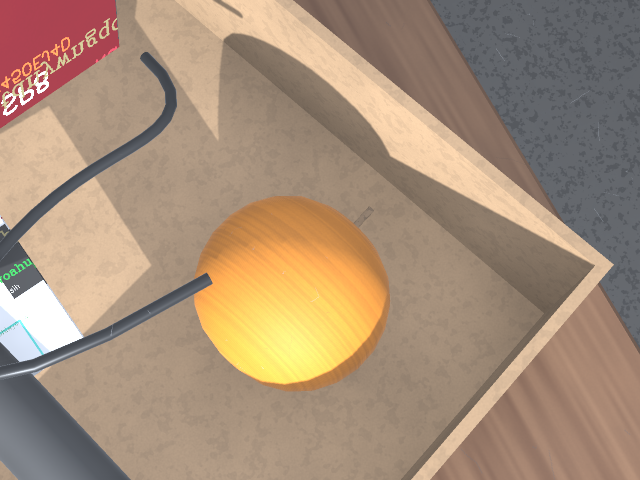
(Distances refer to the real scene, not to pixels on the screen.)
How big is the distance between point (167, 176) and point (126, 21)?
7.1 centimetres

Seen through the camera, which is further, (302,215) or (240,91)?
(240,91)

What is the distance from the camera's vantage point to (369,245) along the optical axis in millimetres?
347

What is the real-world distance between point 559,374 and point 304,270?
0.122 m

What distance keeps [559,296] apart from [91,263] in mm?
177

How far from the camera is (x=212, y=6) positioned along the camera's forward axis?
0.400 m

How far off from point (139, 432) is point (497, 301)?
144 mm

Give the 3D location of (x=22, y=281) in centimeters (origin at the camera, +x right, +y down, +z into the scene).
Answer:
(-9.6, 1.3, 33.1)

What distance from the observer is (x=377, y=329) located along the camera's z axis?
34.5 centimetres

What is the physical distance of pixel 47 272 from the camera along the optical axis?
395mm

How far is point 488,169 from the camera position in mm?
333

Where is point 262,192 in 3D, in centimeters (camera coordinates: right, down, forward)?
(-2.3, -1.9, 40.6)

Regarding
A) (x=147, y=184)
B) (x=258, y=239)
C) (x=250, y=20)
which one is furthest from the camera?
(x=147, y=184)

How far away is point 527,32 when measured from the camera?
1421 mm

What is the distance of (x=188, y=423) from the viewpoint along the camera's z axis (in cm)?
38.0

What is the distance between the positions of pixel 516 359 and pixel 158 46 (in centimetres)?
20.2

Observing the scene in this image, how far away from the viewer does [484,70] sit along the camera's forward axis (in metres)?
1.404

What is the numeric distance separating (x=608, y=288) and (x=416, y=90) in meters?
0.966

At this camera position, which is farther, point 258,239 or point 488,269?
point 488,269

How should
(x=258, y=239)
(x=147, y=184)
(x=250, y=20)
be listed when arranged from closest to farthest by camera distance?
1. (x=258, y=239)
2. (x=250, y=20)
3. (x=147, y=184)

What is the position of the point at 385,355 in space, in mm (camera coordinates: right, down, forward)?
(25, 44, 388)

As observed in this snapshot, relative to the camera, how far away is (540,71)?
1405mm
